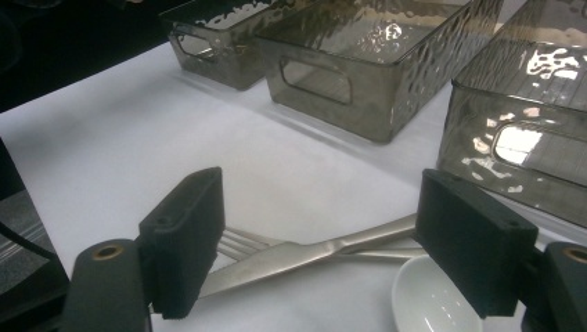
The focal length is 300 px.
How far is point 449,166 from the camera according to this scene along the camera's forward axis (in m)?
0.22

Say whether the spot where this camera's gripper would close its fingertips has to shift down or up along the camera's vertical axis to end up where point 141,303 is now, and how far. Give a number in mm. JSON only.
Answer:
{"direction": "down", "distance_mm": 17}

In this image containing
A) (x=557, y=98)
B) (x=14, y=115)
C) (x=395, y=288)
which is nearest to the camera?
(x=395, y=288)

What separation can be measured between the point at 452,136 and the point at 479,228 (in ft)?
0.50

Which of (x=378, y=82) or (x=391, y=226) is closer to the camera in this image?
(x=391, y=226)

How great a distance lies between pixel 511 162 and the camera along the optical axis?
0.19 metres

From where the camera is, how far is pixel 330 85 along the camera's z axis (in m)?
0.28

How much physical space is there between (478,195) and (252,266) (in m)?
0.14

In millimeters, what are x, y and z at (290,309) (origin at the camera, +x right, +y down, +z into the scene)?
(-2, 86, 179)

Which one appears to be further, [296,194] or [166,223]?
[296,194]

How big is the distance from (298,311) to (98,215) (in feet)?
0.64

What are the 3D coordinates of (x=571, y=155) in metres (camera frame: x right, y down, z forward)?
(0.154, -0.006, 0.165)

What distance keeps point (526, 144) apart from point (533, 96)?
0.15 metres

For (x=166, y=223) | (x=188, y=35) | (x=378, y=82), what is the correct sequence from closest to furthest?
1. (x=166, y=223)
2. (x=378, y=82)
3. (x=188, y=35)

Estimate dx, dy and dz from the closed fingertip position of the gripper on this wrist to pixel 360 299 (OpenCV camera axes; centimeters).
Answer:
(3.1, 7.2, 6.5)

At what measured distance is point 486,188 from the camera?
0.701 feet

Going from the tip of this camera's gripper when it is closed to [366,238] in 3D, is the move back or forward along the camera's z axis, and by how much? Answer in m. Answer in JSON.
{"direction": "forward", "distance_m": 0.080}

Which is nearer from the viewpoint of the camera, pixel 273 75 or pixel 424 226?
pixel 424 226

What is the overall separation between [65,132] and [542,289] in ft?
1.51

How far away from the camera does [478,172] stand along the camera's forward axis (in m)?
0.21

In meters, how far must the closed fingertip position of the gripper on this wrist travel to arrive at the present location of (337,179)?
0.14

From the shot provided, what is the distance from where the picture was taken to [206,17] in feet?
1.47

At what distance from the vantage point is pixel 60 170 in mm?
315

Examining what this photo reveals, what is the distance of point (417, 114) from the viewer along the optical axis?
29.2 centimetres

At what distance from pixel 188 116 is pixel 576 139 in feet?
1.10

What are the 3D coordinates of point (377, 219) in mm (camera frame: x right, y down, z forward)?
(60, 38, 215)

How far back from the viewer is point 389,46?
0.40 meters
